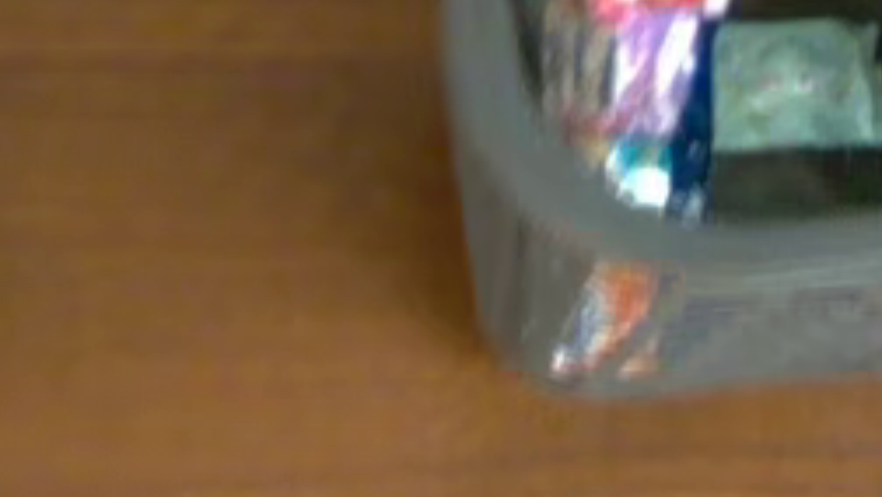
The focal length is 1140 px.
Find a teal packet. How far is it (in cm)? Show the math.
Pixel: (799, 82)
Edges: (802, 19), (807, 148)
Apparent size = √((807 - 802)² + (148 - 19)²) = 129 px
Actual size ≈ 6.3 cm
Distance = focal length × actual size / apparent size = 1140 × 6.3 / 129 = 55.7 cm
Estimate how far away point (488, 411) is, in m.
0.558
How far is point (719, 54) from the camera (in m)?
0.551
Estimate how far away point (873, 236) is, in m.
0.289
